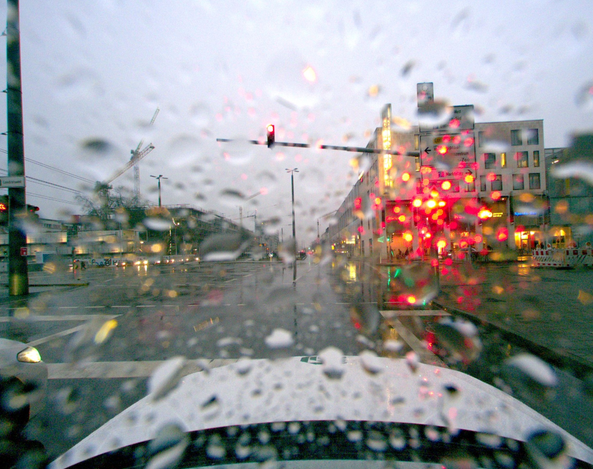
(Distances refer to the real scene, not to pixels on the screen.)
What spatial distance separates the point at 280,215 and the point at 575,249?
31.5 m

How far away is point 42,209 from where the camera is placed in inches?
456

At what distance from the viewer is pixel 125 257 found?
7119 cm

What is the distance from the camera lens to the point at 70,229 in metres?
51.2

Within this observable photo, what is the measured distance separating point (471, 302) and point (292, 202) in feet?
133

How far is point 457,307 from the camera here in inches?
260

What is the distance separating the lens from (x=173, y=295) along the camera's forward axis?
391 inches

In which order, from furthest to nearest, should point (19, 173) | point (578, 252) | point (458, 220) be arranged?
point (458, 220) > point (578, 252) > point (19, 173)

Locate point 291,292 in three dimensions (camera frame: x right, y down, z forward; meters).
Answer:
(-0.13, 2.05, 9.94)

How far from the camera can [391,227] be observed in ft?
155

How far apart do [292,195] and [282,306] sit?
39933 millimetres

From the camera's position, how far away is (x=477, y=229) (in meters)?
42.6

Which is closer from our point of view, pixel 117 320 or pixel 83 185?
pixel 117 320

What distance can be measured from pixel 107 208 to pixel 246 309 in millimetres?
88750

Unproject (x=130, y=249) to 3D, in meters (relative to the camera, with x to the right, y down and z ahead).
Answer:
(-40.29, 3.68, 72.78)

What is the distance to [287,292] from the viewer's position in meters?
9.85

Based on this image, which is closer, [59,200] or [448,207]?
[59,200]

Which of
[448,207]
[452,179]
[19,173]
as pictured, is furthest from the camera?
[448,207]

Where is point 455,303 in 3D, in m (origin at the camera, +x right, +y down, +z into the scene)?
(4.23, 1.81, 7.04)

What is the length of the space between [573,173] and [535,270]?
47877mm

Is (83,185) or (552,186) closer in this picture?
(83,185)

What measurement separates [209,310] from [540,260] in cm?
1872

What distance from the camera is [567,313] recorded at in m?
5.19
